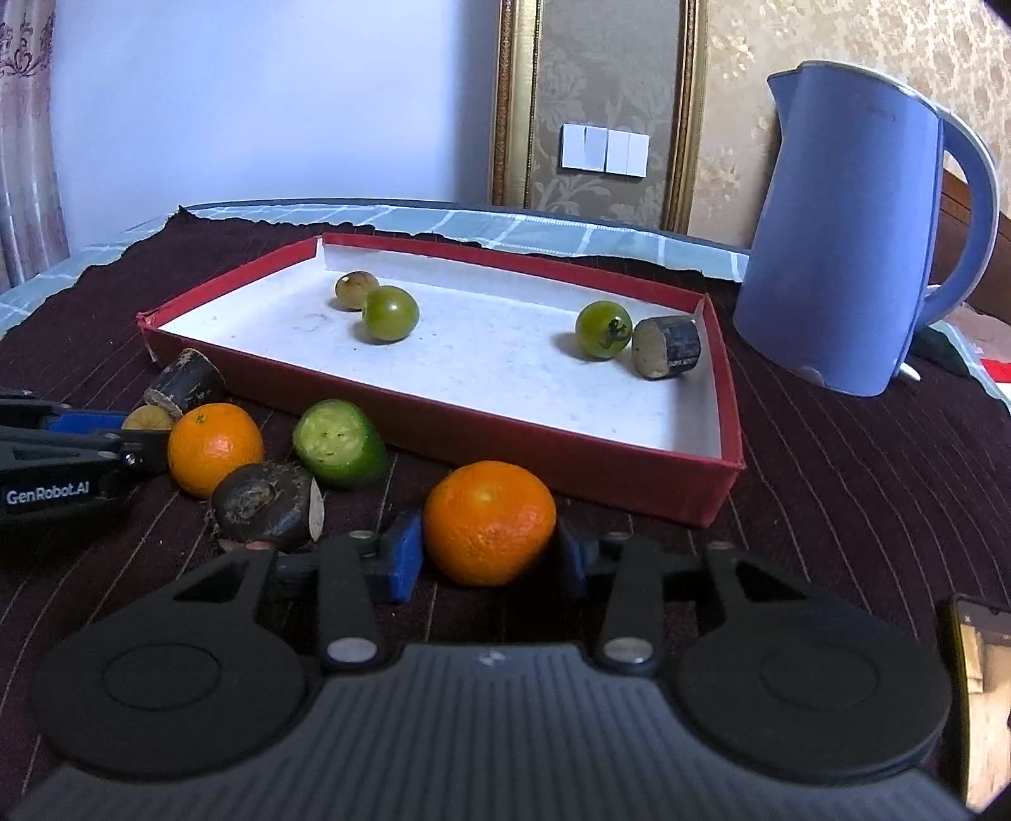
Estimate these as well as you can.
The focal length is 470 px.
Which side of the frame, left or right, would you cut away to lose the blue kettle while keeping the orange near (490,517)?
Right.

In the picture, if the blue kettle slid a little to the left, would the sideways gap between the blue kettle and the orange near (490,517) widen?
No.

